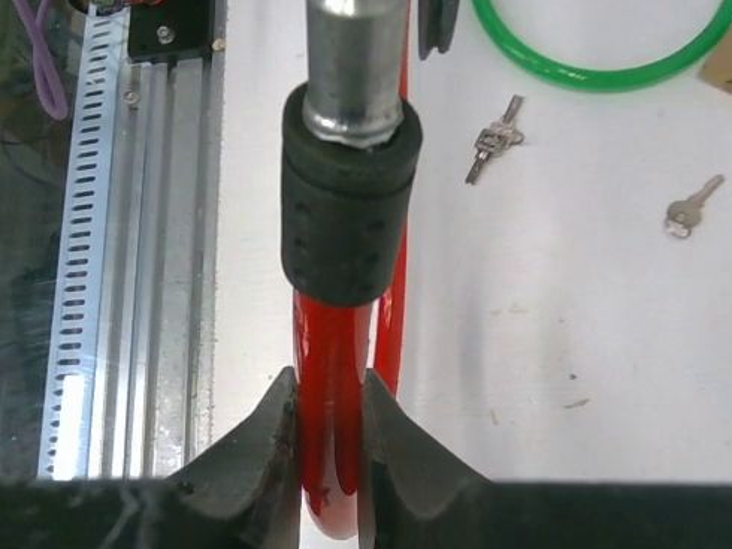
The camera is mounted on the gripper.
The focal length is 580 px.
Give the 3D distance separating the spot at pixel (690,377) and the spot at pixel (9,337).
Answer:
464 millimetres
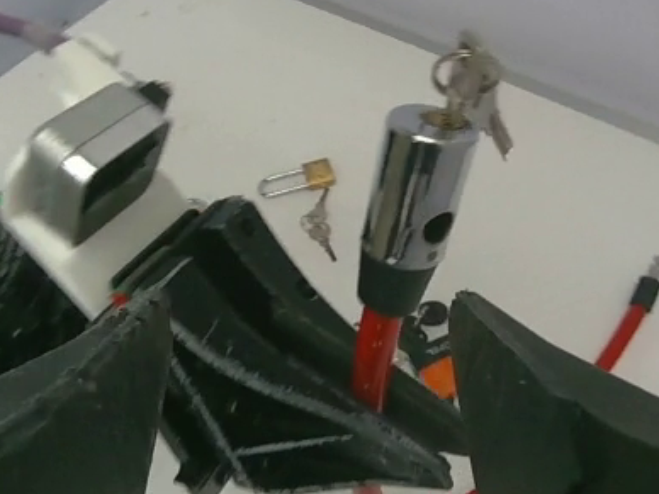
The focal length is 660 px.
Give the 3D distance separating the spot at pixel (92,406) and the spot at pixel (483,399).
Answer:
69 millimetres
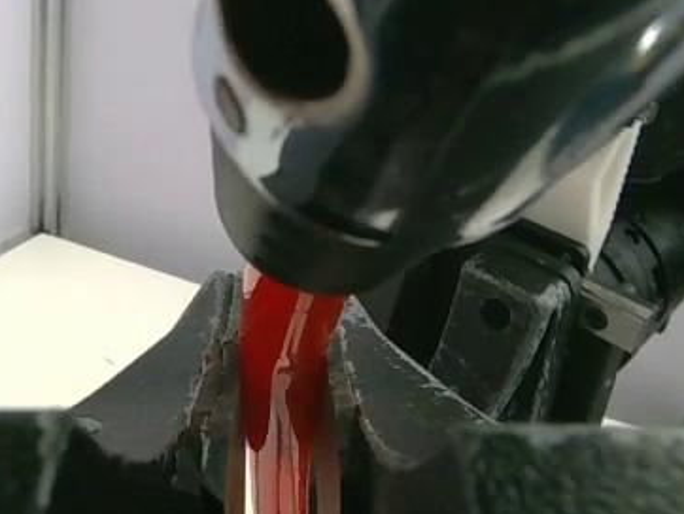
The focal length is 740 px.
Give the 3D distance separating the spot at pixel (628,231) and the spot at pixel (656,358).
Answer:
540 millimetres
